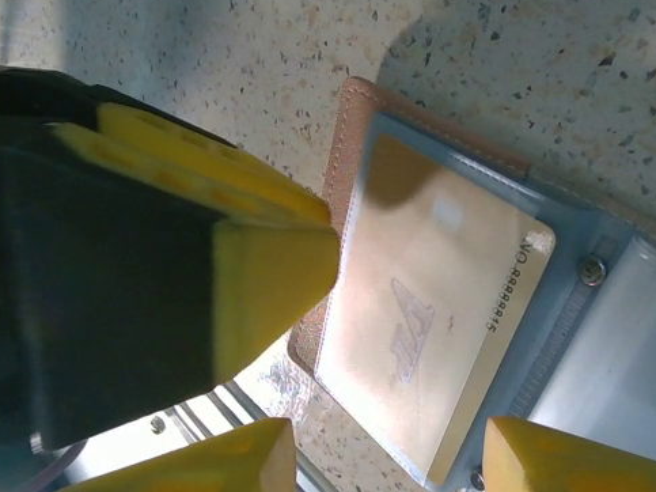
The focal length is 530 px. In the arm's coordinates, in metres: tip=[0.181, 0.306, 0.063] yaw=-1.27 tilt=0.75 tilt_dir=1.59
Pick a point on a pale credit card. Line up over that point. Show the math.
Pale credit card: at (443, 261)
Spot straight below the gripper: (508, 359)
Error right in the picture ≈ -0.018 m
Error up in the picture ≈ 0.019 m
Picture right, in the arm's axes = (cos(yaw), sin(yaw)) = (cos(-1.27), sin(-1.27)) = (0.296, -0.955)
Picture up, in the arm's axes = (-sin(yaw), cos(yaw)) = (0.955, 0.296)
Move = error right × picture right + error up × picture up = -0.018 × (0.296, -0.955) + 0.019 × (0.955, 0.296) = (0.013, 0.023) m
Target = tip + move = (0.181, 0.306) + (0.013, 0.023) = (0.194, 0.329) m
Distance to move = √(0.013² + 0.023²) = 0.026 m
Lined up to begin with (within 0.02 m)? 0.026 ≥ 0.02, so no
